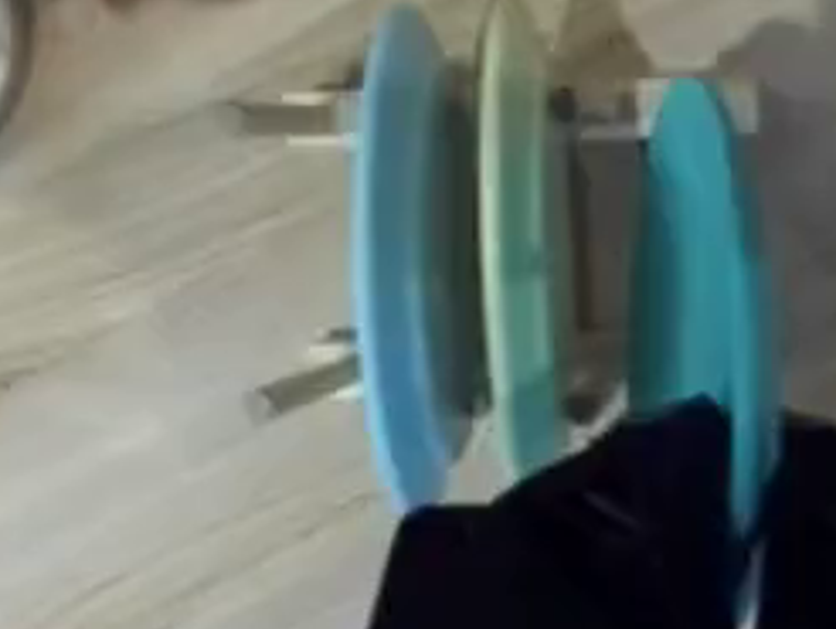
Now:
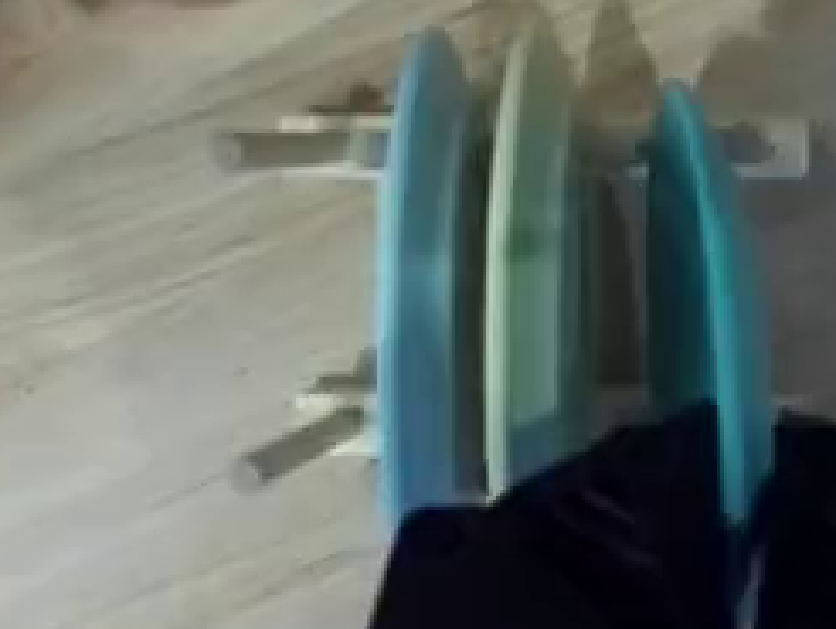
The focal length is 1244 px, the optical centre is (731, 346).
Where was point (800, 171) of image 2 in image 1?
[752, 126]
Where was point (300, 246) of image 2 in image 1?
[317, 216]
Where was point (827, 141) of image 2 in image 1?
[780, 98]
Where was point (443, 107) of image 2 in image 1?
[415, 66]
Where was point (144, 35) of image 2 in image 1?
[172, 34]
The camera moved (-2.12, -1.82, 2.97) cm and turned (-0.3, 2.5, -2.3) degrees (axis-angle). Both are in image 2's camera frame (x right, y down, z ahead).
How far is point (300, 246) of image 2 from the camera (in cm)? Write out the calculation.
Same point in image 1: (317, 216)
Lens distortion: small
Corrected for the turn = (317, 216) rotated by (0.3, -2.5, 2.3) degrees = (261, 189)
Shift in y = 189 − 246 = -57 px
Pixels from centre = 189 − 346 = -157 px
Depth = (focal length × move down − pixels from centre × move ahead) ÷ shift = (1244 × (-1.82) − (-157) × 2.97) ÷ (-57) = (-2264.08 − (-466.29)) ÷ (-57) = -1797.79 ÷ (-57) = 31.5 cm
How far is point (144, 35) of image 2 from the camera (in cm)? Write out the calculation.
Same point in image 1: (172, 34)
Lens distortion: small
Corrected for the turn = (172, 34) rotated by (0.3, -2.5, 2.3) degrees = (118, -3)
Shift in y = -3 − 35 = -38 px
Pixels from centre = -3 − 346 = -349 px
Depth = (focal length × move down − pixels from centre × move ahead) ÷ shift = (1244 × (-1.82) − (-349) × 2.97) ÷ (-38) = (-2264.08 − (-1036.53)) ÷ (-38) = -1227.55 ÷ (-38) = 32.3 cm
